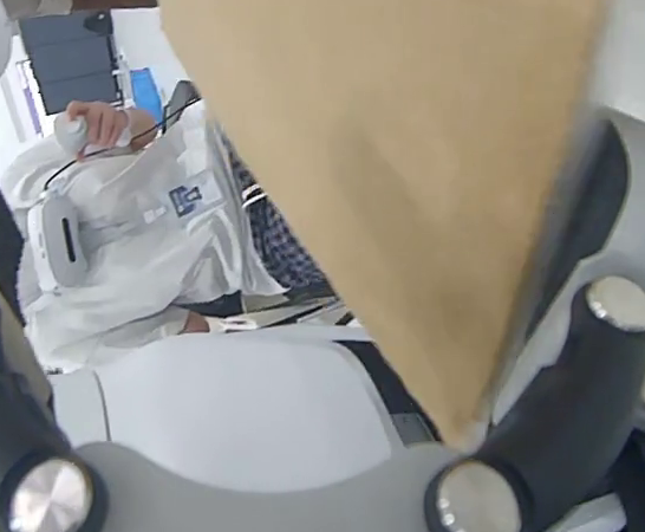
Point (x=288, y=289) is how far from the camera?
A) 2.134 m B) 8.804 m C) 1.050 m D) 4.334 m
C)
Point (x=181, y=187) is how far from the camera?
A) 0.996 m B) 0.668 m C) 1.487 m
A)
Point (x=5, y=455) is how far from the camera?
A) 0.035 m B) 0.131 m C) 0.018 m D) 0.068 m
D)
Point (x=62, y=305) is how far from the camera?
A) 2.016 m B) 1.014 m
B)
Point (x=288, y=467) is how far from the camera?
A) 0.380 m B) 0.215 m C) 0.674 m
A)
